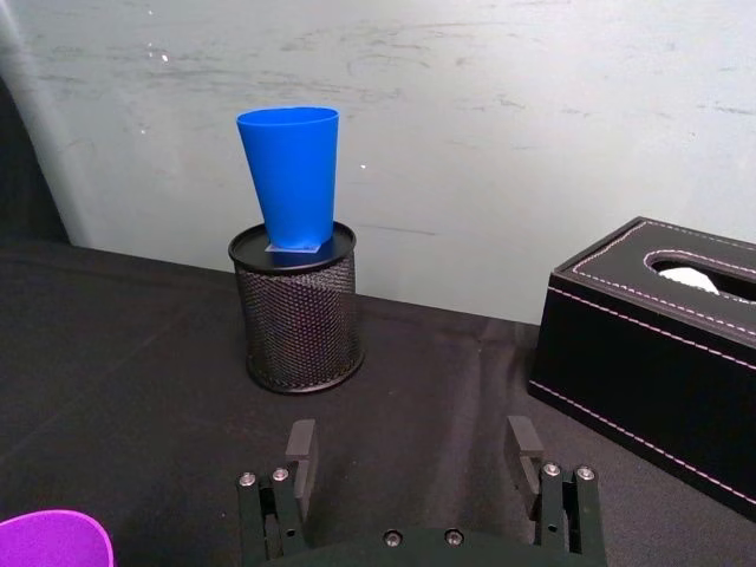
> For a two-finger grasp, how wide is the blue cup at (289, 142)?
50 mm
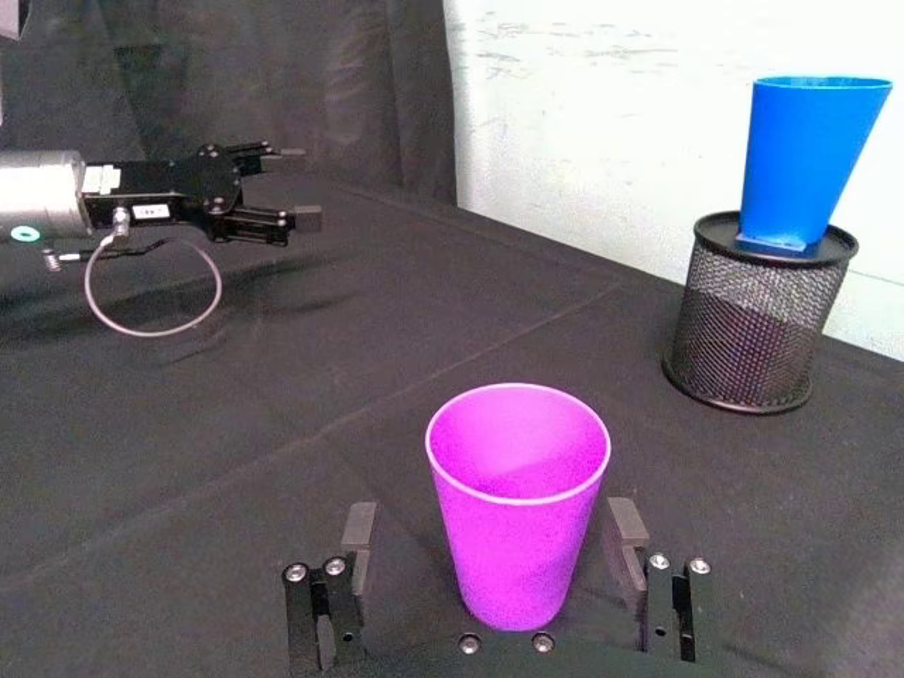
> For a two-finger grasp, how wide is the purple cup at (516, 451)?
54 mm
